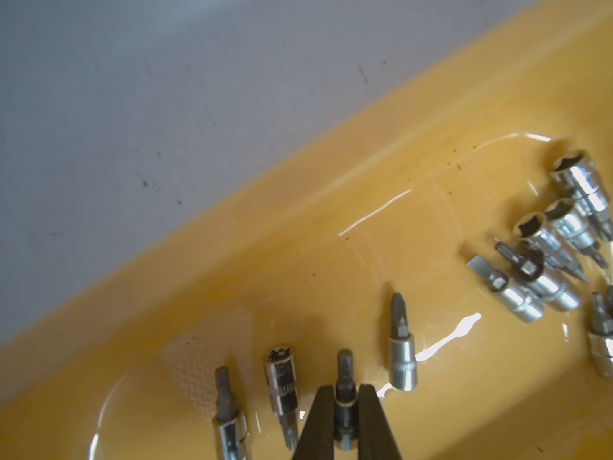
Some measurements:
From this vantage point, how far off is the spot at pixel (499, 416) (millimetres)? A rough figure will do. roughly 108mm
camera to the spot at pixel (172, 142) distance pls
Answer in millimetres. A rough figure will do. roughly 96mm
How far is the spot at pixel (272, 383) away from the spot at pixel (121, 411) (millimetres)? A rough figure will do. roughly 58mm
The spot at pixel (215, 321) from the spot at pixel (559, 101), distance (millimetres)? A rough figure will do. roughly 153mm
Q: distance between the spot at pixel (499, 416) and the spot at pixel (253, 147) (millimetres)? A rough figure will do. roughly 152mm
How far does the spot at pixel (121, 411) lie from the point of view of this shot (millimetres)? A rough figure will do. roughly 100mm
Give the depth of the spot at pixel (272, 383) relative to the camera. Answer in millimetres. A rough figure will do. roughly 95mm
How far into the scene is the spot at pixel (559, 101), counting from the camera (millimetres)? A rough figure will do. roughly 93mm
